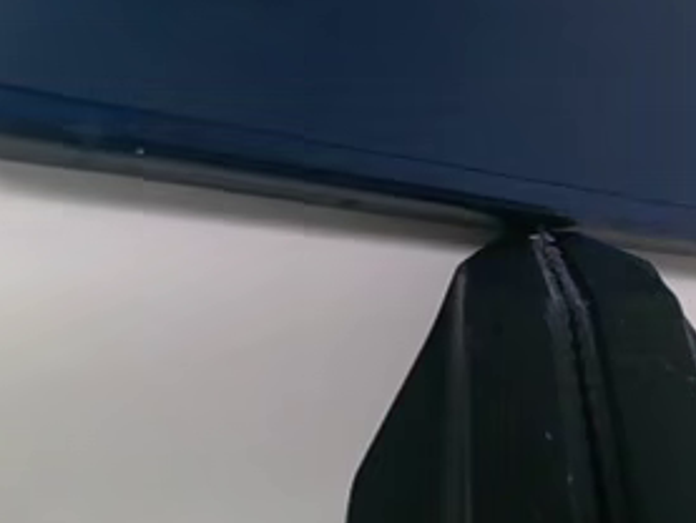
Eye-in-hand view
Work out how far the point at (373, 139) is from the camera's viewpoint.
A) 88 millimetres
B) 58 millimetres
A) 88 millimetres
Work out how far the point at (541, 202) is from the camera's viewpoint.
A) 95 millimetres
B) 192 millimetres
A) 95 millimetres
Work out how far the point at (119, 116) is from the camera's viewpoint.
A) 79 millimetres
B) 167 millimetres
A) 79 millimetres
